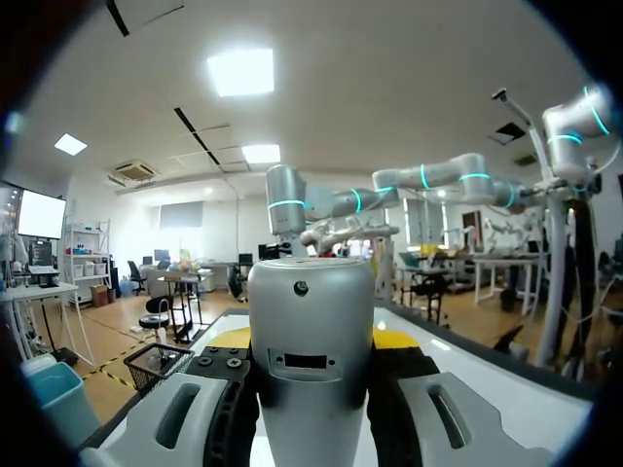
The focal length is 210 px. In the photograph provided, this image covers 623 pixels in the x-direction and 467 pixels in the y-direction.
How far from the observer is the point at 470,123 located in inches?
76.20

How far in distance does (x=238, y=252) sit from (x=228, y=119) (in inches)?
128.15

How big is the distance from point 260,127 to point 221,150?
89.8cm

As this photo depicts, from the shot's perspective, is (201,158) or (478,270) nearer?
(478,270)

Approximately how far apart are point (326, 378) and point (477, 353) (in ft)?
1.401

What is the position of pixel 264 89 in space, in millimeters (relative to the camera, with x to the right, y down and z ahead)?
(-525, -1529, 1616)

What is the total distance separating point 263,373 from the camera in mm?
69

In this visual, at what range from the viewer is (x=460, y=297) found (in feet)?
9.755

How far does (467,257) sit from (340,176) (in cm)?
311.5

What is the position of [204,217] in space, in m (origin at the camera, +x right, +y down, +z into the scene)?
(-2.772, -0.580, 4.580)

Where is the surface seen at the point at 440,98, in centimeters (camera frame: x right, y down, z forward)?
(143.9, -165.1, 164.0)

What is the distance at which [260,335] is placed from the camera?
0.233ft

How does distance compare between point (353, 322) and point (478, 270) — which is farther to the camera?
point (478, 270)

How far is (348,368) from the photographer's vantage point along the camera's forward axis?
0.220ft

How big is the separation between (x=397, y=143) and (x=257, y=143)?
2213 millimetres

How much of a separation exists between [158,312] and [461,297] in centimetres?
430.4

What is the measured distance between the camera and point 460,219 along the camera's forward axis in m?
4.514

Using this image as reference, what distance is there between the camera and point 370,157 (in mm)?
3458

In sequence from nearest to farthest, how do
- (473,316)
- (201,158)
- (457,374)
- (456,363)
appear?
(457,374) < (456,363) < (473,316) < (201,158)

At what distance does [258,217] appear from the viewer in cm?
483.3

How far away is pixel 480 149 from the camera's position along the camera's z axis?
8.440 ft

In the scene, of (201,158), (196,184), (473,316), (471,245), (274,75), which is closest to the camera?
(274,75)

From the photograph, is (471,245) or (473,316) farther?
(471,245)
